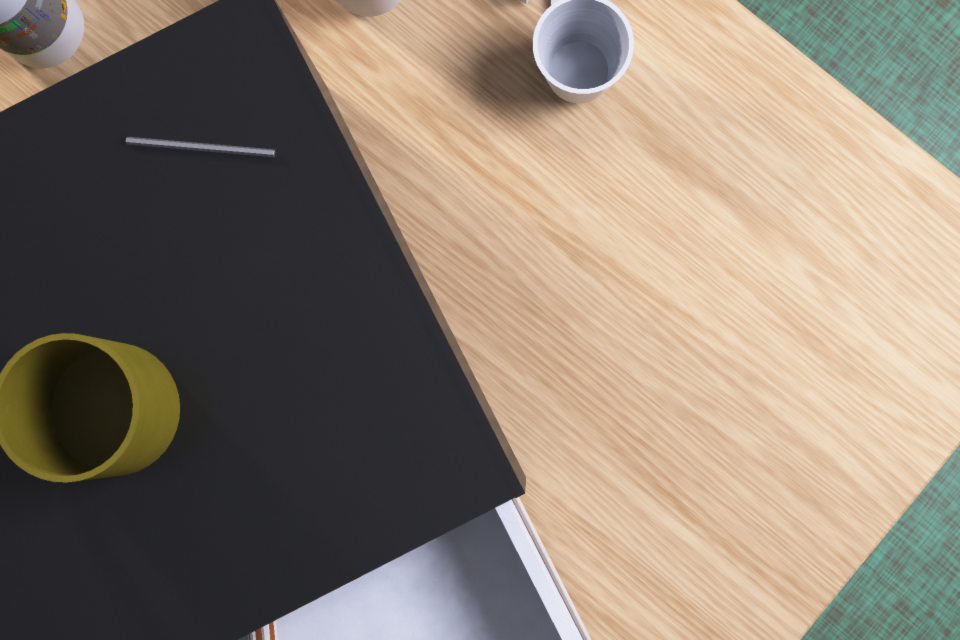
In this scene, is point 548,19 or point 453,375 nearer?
point 453,375

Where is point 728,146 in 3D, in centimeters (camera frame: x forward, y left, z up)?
(107.0, -17.4, 12.2)

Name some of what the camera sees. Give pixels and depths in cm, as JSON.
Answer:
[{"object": "cup", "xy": [582, 47], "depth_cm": 107.4}]

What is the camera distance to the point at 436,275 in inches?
42.13

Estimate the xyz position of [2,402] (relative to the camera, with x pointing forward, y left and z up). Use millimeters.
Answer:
(737, 231, -40)

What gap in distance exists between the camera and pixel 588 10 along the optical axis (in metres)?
1.020

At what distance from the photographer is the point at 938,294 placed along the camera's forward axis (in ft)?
3.472

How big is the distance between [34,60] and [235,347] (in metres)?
0.365

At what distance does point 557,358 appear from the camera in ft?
3.489

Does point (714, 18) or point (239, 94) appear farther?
point (714, 18)

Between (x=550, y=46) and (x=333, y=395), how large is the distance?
1.160ft

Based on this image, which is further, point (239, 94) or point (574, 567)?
point (574, 567)

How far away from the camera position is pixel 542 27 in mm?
1007

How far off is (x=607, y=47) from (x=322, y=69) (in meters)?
0.202

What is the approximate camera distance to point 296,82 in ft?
2.707

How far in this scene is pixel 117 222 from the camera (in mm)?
823

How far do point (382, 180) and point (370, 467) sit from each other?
0.320m

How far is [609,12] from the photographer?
3.310 ft
